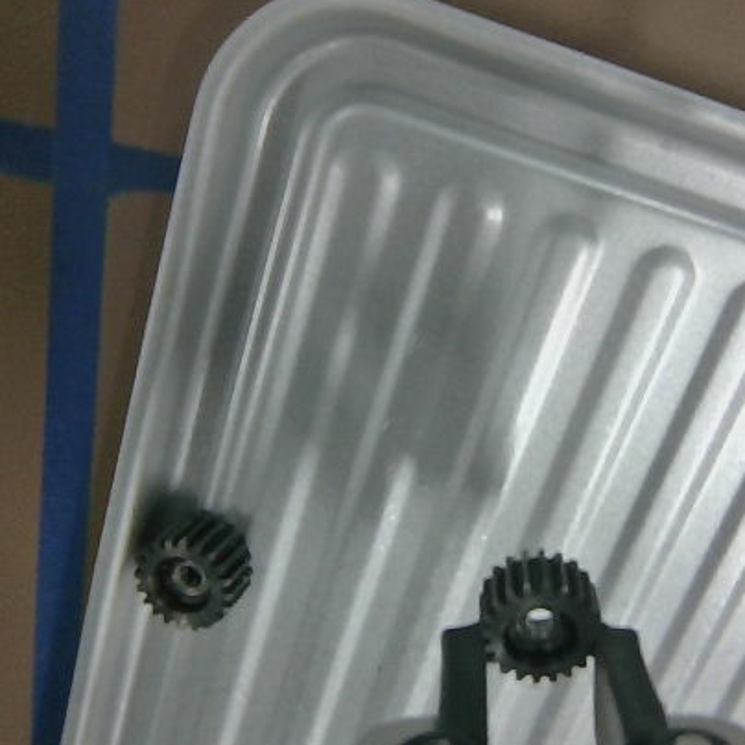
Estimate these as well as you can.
Give me the width of the small black bearing gear @ (539, 603), please. Reply in plain English. Answer: The small black bearing gear @ (539, 603) is approximately 0.8 inches in width.
camera to the small black bearing gear @ (539, 603) distance pls
Reply in plain English. Answer: The distance from the camera to the small black bearing gear @ (539, 603) is 6.0 inches.
